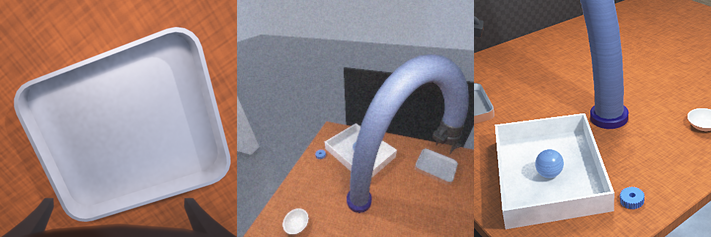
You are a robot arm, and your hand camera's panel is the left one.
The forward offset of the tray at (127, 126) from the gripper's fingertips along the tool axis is 0.106m.
